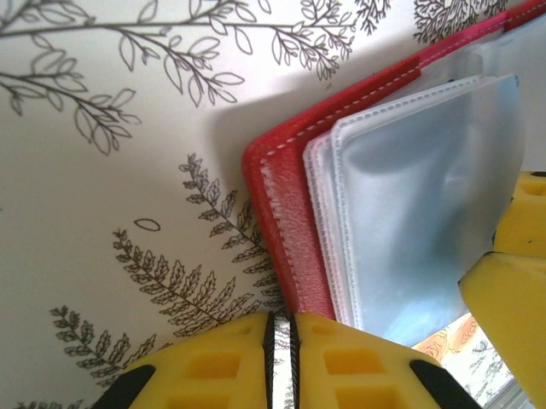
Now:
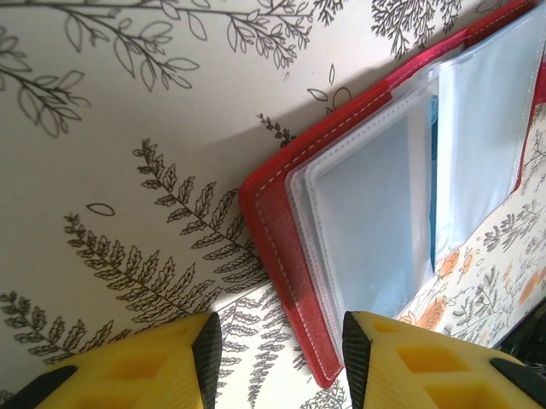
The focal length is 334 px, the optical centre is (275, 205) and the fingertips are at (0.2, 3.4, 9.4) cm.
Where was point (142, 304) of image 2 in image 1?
[183, 318]
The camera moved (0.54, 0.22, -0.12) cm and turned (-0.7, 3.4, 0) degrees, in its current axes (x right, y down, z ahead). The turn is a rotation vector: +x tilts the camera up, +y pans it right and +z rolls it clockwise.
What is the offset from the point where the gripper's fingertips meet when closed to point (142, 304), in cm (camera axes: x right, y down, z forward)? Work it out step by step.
In image 1: (183, 318)
Lens distortion: small
Corrected for the turn = (183, 318) rotated by (0.7, -3.4, 0) degrees = (162, 315)
Shift in x = 162 − 142 = 20 px
Pixels from centre = 162 − 275 = -113 px
Depth = (focal length × move right − pixels from centre × move ahead) ÷ shift = (334 × 0.54 − (-113) × (-0.12)) ÷ 20 = (180.36 − 13.56) ÷ 20 = 166.8 ÷ 20 = 8.3 cm
Right of the camera = (x − centre x) × depth ÷ focal length = (142 − 275) × 8.3 ÷ 334 = -3.3 cm
Down from the camera = (y − centre y) × depth ÷ focal length = (304 − 205) × 8.3 ÷ 334 = 2.5 cm
From the fingertips = (right, down, depth) − fingertips = (-3.3, 2.5, 8.3) − (0.2, 3.4, 9.4) = (-3.5, -0.9, -1.1) cm
Would closing now pinch that exact spot? maybe
